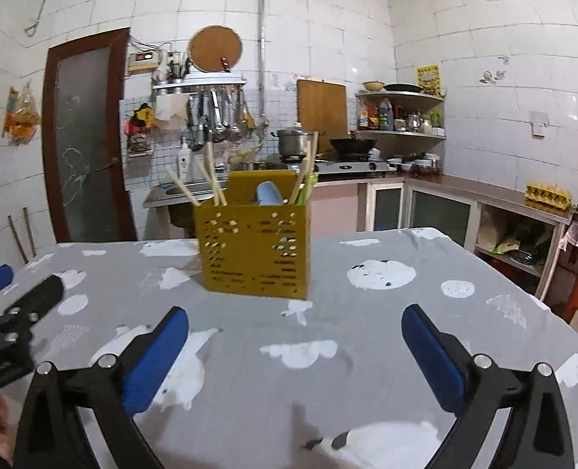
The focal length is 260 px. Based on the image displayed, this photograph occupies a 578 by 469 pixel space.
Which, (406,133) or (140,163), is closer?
(140,163)

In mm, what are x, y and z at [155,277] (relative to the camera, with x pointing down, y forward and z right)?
(73, 398, -227)

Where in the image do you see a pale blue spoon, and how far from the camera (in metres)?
(269, 194), 0.381 metres

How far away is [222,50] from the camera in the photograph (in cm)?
136.2

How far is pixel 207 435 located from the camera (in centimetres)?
15.4

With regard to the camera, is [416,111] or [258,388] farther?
[416,111]

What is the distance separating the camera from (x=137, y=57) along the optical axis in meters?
1.134

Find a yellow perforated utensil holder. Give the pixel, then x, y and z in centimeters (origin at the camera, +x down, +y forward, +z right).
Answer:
(252,244), at (1.3, 33.4, -4.7)

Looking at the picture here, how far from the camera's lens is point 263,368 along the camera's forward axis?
0.229m

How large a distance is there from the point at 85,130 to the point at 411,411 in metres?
1.923

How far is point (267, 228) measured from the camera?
32.4 centimetres

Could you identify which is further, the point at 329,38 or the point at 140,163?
the point at 329,38

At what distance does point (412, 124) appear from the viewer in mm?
1706

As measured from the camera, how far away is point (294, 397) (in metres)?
0.196

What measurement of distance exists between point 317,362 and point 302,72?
1938 mm

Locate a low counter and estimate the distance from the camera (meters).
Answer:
(503, 198), 0.990 meters

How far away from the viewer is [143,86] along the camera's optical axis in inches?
49.39

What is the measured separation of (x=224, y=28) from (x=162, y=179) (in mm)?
1112

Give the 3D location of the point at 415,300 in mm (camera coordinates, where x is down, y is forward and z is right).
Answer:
(91, 320, 174)

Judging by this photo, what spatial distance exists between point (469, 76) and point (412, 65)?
0.607m
